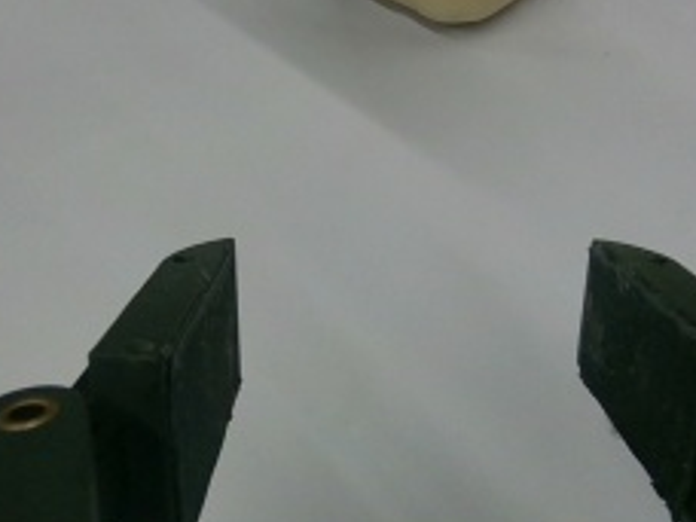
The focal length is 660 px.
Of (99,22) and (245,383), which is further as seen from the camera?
(99,22)

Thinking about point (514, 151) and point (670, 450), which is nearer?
point (670, 450)

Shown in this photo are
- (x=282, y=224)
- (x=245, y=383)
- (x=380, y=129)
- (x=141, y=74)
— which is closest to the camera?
(x=245, y=383)

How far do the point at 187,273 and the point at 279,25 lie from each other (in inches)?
7.95

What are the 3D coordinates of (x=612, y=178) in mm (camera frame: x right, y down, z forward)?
(85, -27, 211)

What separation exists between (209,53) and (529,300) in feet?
0.521

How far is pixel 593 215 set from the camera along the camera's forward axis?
20.3 centimetres

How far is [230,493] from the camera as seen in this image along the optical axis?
16.1 cm

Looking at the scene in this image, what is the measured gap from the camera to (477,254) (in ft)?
0.647

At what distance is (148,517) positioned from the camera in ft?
0.242

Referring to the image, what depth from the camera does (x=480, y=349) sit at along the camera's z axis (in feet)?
0.588

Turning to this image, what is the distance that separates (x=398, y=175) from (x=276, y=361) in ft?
0.247

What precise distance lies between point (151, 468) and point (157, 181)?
0.533 feet

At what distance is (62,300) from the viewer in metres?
0.196

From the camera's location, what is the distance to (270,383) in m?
0.177

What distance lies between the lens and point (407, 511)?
15.6 cm

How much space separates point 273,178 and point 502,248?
3.06 inches

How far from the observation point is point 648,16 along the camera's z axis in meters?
0.258

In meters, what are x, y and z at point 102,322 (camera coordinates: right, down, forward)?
(-0.071, 0.018, 0.191)

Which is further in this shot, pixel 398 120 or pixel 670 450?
pixel 398 120

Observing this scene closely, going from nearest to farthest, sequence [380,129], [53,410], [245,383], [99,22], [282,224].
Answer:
[53,410] → [245,383] → [282,224] → [380,129] → [99,22]

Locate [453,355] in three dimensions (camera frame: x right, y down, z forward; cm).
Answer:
(2.8, 2.5, 17.9)

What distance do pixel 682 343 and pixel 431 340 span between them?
107 millimetres
